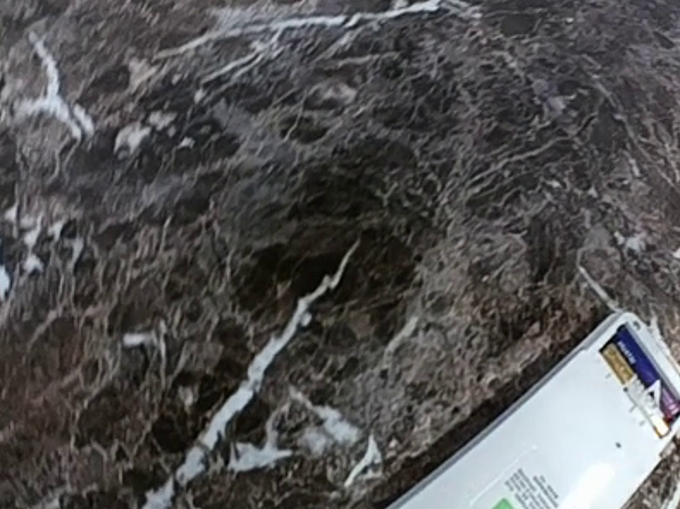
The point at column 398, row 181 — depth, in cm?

23.7

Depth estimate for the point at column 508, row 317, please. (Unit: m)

0.221

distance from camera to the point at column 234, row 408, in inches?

7.3

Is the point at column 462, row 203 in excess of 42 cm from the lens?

No.

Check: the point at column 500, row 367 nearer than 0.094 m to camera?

No.

